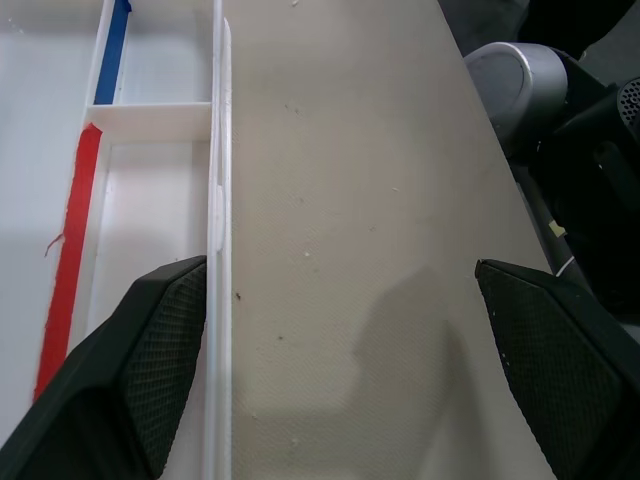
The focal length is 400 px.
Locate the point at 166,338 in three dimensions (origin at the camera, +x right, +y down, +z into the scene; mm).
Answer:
(-28, 17, 71)

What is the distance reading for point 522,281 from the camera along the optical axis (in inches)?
3.16

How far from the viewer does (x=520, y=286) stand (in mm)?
81

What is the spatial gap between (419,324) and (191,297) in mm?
62

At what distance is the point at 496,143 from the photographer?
0.475 feet

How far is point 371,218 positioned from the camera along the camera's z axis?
0.123 metres

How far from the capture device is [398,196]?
0.417 feet

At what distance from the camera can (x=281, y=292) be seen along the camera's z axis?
111 mm

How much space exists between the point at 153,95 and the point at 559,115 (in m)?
0.262

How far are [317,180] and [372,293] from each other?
0.040 meters

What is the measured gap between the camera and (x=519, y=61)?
0.725ft

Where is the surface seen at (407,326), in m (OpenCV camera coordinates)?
(0.024, 0.023, 0.109)

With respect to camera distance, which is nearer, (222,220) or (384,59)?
(222,220)

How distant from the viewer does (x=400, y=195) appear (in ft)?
0.418

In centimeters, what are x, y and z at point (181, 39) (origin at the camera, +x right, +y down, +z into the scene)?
(-4.9, -7.2, 13.8)

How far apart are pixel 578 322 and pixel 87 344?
8.0 cm

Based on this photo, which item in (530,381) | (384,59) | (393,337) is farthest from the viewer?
(384,59)

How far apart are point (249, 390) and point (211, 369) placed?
0.019 metres

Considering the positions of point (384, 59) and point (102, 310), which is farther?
point (384, 59)

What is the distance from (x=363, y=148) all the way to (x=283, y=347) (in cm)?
7.1

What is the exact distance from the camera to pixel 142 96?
128mm

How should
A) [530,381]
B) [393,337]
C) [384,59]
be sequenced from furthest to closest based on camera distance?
[384,59] > [393,337] > [530,381]

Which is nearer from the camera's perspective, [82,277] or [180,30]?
[82,277]
